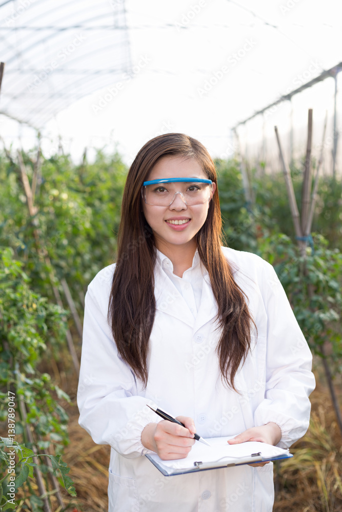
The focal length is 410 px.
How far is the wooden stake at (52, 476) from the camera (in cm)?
201.6
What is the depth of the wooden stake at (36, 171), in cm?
277.3
